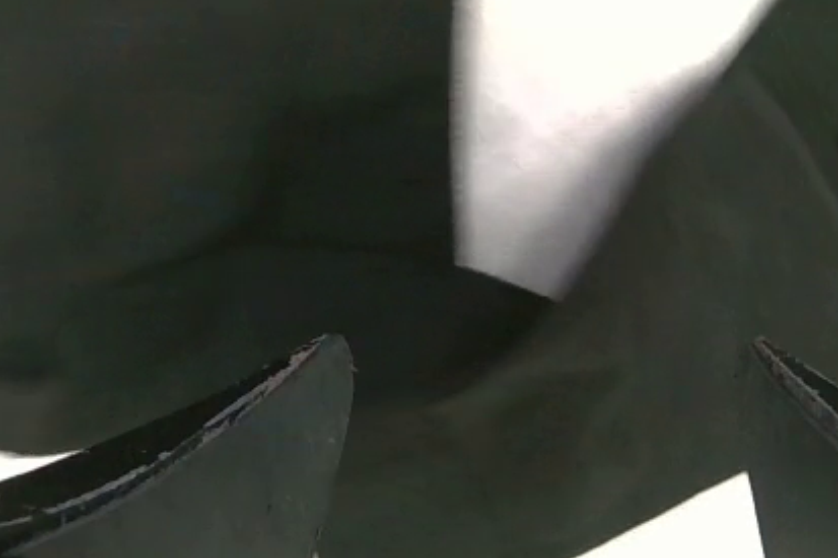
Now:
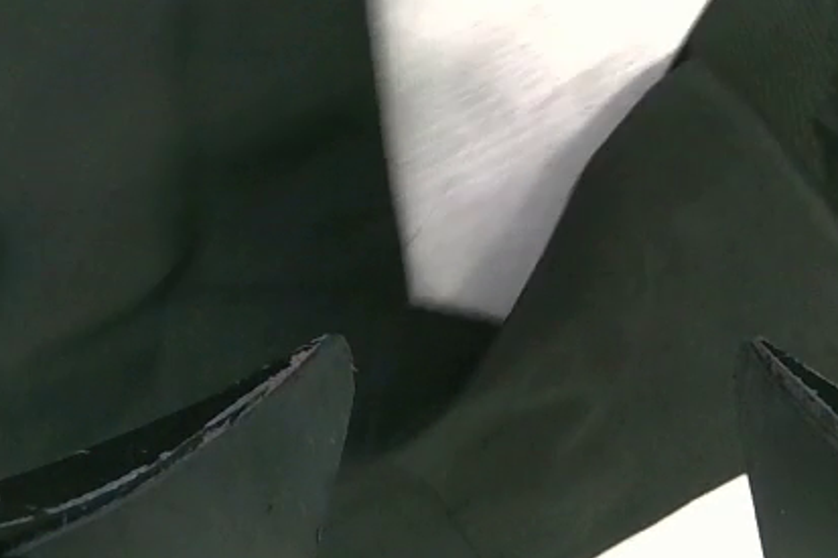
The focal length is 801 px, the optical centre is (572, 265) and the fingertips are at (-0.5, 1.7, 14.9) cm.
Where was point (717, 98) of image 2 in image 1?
[758, 104]
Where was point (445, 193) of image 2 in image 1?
[500, 168]
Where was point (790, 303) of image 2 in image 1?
[806, 303]
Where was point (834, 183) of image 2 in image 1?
out of view
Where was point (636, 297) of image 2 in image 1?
[670, 283]
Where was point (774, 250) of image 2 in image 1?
[796, 251]
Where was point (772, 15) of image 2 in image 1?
[811, 33]
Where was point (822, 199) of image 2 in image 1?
out of view
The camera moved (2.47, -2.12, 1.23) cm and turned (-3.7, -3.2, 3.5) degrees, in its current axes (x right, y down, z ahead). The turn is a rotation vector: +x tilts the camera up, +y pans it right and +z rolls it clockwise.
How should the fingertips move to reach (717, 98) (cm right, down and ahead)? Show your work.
Match in image 1: (758, 104)
Lens distortion: small
Corrected for the turn = (758, 104) rotated by (3.7, 3.2, -3.5) degrees = (797, 34)
Shift in x = 797 - 717 = 80 px
Pixels from centre = 797 - 572 = 225 px
Depth = (focal length * move right - pixels from centre * move ahead) / shift = (801 * 2.47 - 225 * 1.23) / 80 = (1978.47 - 276.75) / 80 = 1701.72 / 80 = 21.3 cm
Right of the camera = (x - centre x) * depth / focal length = (717 - 572) * 21.3 / 801 = 3.9 cm
Down from the camera = (y - centre y) * depth / focal length = (98 - 265) * 21.3 / 801 = -4.4 cm
From the fingertips = (right, down, depth) - fingertips = (3.9, -4.4, 21.3) - (-0.5, 1.7, 14.9) = (4.4, -6.1, 6.4) cm
Would the fingertips close on that exact spot? no
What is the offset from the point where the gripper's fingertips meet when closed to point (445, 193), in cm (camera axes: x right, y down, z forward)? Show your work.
Match in image 1: (500, 168)
Lens distortion: small
Corrected for the turn = (500, 168) rotated by (3.7, 3.2, -3.5) degrees = (537, 119)
Shift in x = 537 - 445 = 92 px
Pixels from centre = 537 - 572 = -35 px
Depth = (focal length * move right - pixels from centre * move ahead) / shift = (801 * 2.47 - (-35) * 1.23) / 92 = (1978.47 - (-43.05)) / 92 = 2021.52 / 92 = 22.0 cm
Right of the camera = (x - centre x) * depth / focal length = (445 - 572) * 22.0 / 801 = -3.5 cm
Down from the camera = (y - centre y) * depth / focal length = (193 - 265) * 22.0 / 801 = -2.0 cm
From the fingertips = (right, down, depth) - fingertips = (-3.5, -2.0, 22.0) - (-0.5, 1.7, 14.9) = (-3.0, -3.7, 7.1) cm
Would the fingertips close on that exact spot? no
